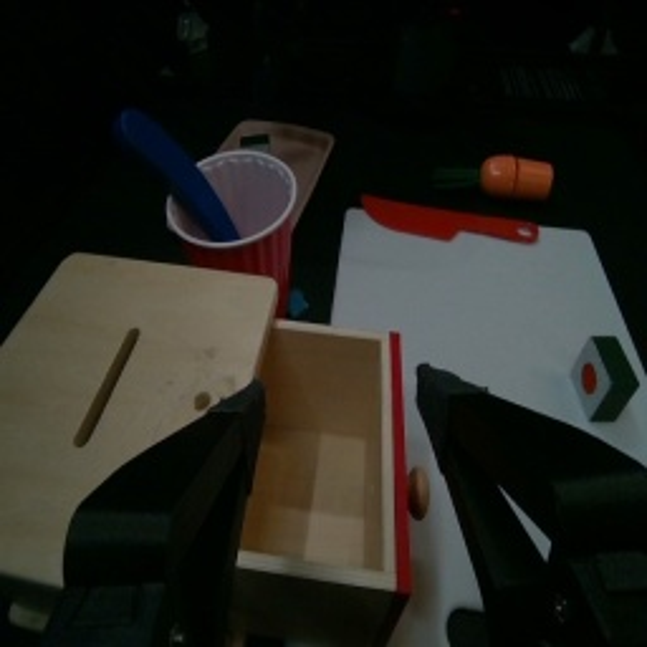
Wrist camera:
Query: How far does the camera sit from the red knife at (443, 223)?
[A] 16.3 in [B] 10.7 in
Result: A
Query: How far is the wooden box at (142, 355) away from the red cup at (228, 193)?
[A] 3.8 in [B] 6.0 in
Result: B
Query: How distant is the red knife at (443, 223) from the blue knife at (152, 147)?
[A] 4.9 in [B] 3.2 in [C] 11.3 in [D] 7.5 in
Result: C
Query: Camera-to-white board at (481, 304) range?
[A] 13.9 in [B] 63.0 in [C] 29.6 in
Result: A
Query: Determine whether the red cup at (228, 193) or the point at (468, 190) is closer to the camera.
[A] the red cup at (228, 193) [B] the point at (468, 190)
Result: A
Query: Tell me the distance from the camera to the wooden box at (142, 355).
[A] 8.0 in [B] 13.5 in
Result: A
